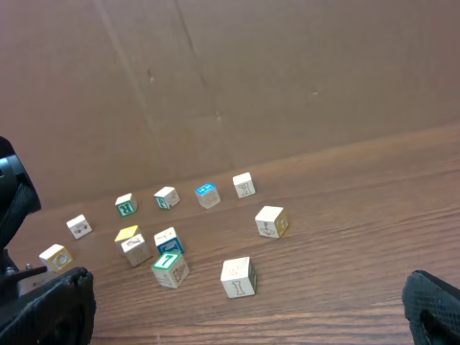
Q1. How far ahead along the tool axis is the white block from the TCP? Reply in plain English.
A1. The white block is 179 millimetres ahead.

Q2. How far to the left or right of where the gripper is pointing is the white block? Reply in plain English.
A2. It comes to 20 millimetres to the left.

